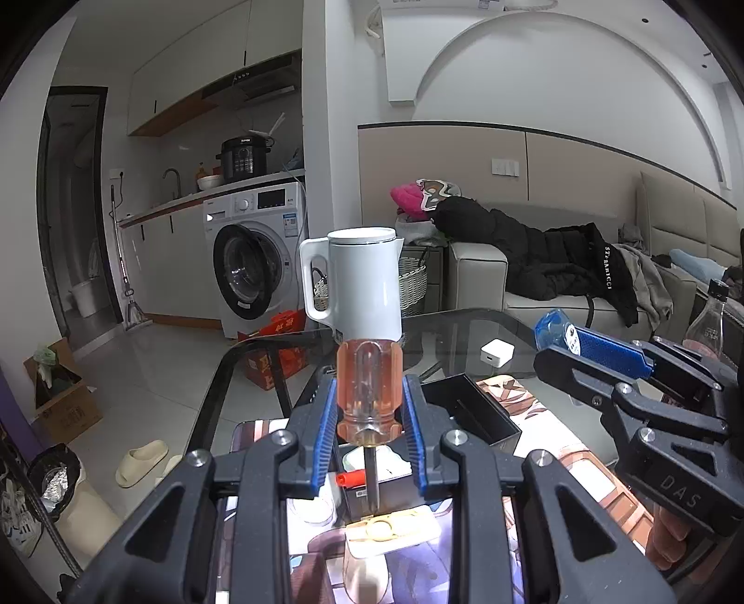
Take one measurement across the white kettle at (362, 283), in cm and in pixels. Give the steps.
Physical size ≈ 18.5 cm
Endpoints: (303, 282), (398, 284)
Apparent size = √((398 − 303)² + (284 − 282)²) = 95 px
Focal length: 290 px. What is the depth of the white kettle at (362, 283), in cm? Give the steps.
Depth = focal length × physical size / apparent size = 290 × 18.5 / 95 = 56.5 cm
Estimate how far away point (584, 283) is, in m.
0.958
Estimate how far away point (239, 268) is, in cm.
138.7
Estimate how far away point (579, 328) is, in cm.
12.8
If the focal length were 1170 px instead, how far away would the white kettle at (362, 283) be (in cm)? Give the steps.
Depth = focal length × physical size / apparent size = 1170 × 18.5 / 95 = 227.8 cm
